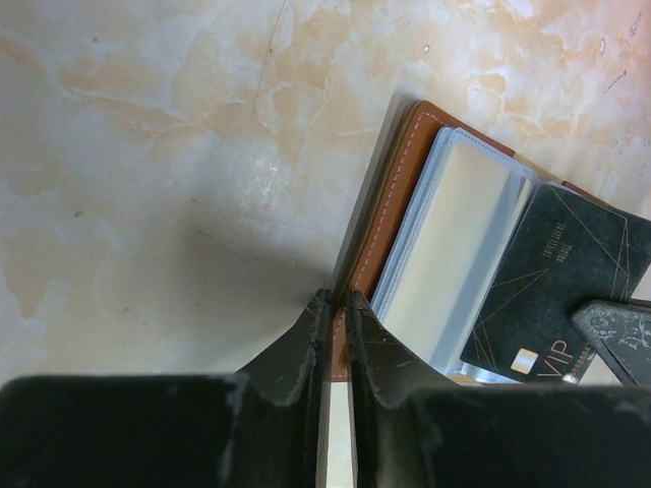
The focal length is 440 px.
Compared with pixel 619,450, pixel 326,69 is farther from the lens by ten centimetres.
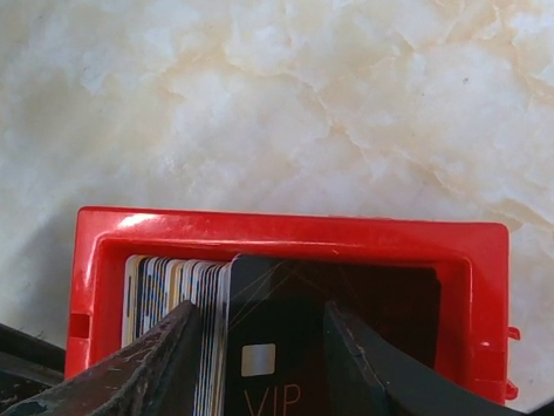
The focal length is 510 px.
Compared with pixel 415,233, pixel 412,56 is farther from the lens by eight centimetres.
